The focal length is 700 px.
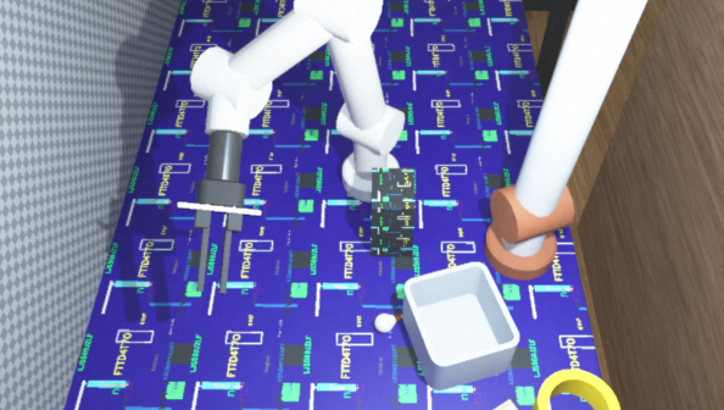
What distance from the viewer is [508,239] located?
39.71 inches

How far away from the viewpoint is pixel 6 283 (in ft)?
2.619

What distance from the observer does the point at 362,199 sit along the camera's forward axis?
115.7cm

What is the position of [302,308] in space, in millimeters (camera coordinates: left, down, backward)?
(88, 154, -1045)

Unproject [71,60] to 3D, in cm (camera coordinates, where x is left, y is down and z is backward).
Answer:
(40.4, -20.1, -95.8)

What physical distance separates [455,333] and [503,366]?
0.281 ft

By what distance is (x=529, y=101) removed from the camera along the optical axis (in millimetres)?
1302

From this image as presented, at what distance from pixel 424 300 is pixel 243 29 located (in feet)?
2.407

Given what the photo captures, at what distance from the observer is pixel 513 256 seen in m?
1.055

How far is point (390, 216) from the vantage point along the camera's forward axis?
39.83 inches

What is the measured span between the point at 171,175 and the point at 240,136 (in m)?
0.347

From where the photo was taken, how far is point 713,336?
134.7cm

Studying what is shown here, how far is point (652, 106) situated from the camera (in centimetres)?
163.0

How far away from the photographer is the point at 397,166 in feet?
3.829

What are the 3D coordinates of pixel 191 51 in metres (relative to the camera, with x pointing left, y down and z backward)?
(0.344, -0.310, -1.399)
